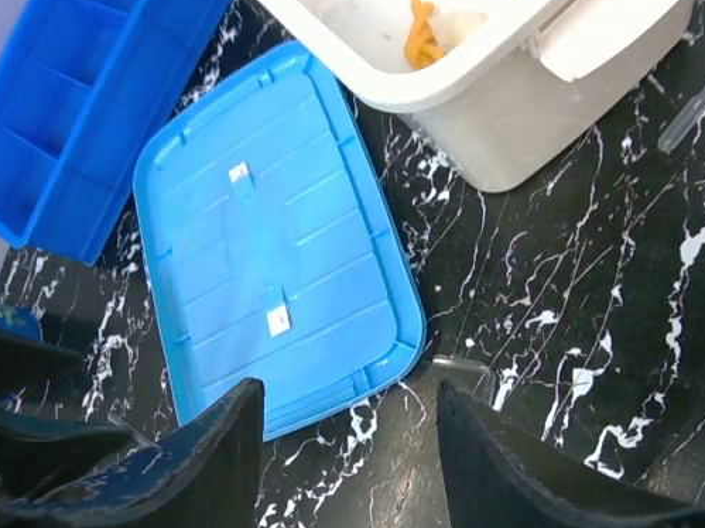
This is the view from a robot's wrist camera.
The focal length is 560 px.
<question>From the camera's view, to which side is the gripper displaced from the blue lid at (283, 281), right or left?
[A] left [B] right</question>
<answer>B</answer>
<question>If a tool sits on the left side of the blue lid at (283, 281) in the camera's view and pushes it sideways, will the blue lid at (283, 281) move away from the gripper?
[A] no [B] yes</question>
<answer>A</answer>
